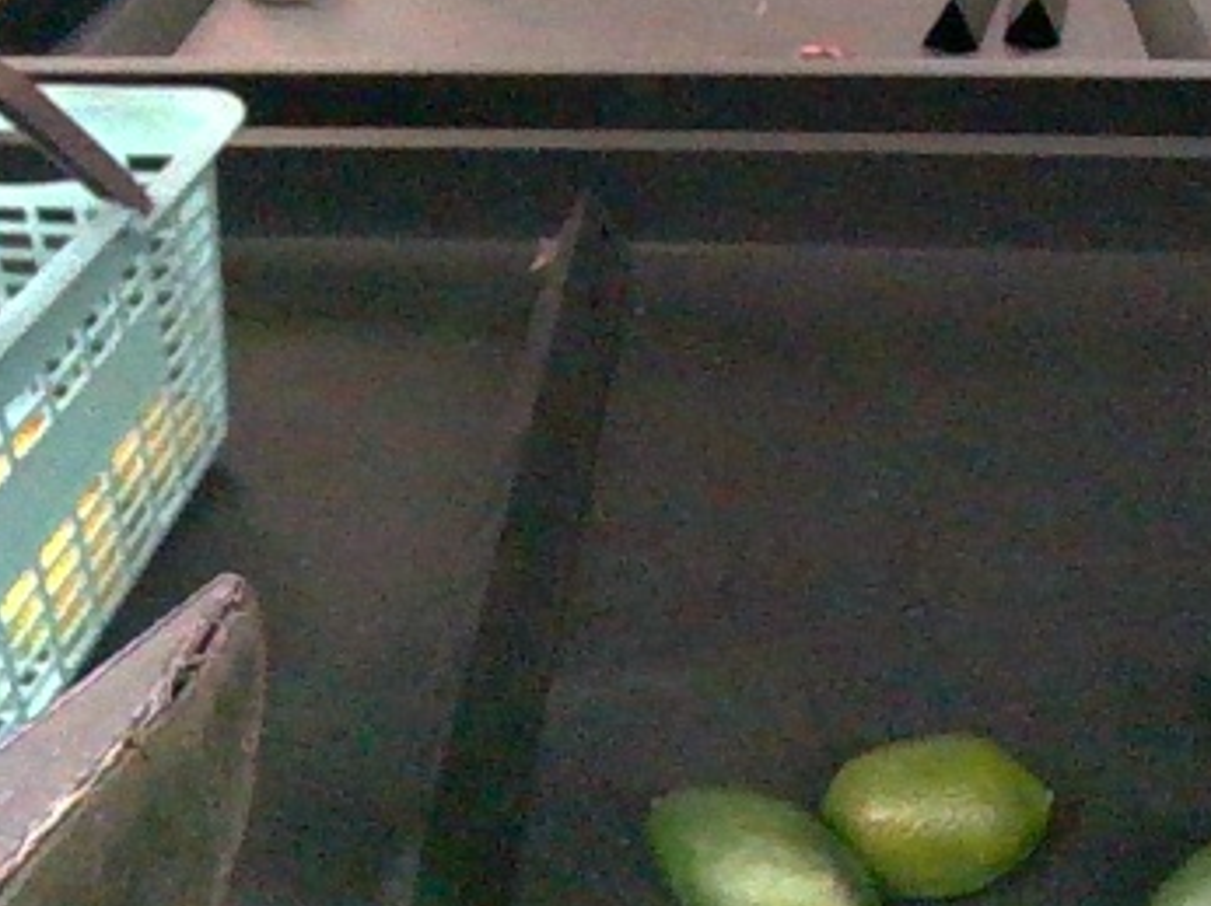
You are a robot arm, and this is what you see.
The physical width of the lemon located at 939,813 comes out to 3 in.
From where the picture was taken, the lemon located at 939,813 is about 20 in away.
